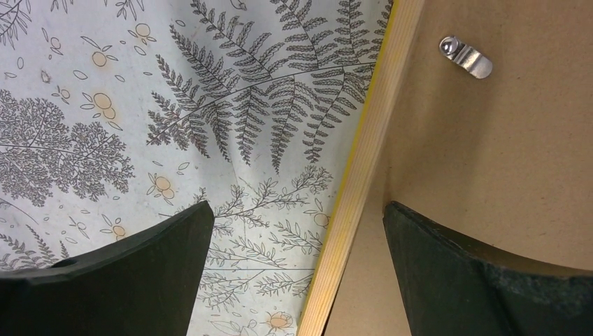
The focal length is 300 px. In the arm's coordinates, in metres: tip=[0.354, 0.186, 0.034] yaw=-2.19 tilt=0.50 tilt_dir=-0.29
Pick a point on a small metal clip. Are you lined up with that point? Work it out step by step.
Small metal clip: pixel (458, 52)
Where the gripper would land: (307, 182)
Error right in the picture ≈ 0.065 m
Error up in the picture ≈ 0.072 m
Picture right, in the arm's axes = (cos(yaw), sin(yaw)) = (cos(-2.19), sin(-2.19)) = (-0.580, -0.814)
Picture up, in the arm's axes = (-sin(yaw), cos(yaw)) = (0.814, -0.580)
Move = error right × picture right + error up × picture up = 0.065 × (-0.580, -0.814) + 0.072 × (0.814, -0.580) = (0.021, -0.095) m
New position = tip + move = (0.354, 0.186) + (0.021, -0.095) = (0.375, 0.091) m
Distance to move = √(0.021² + (-0.095)²) = 0.097 m
Lined up (within 0.02 m)? 0.097 ≥ 0.02, so no
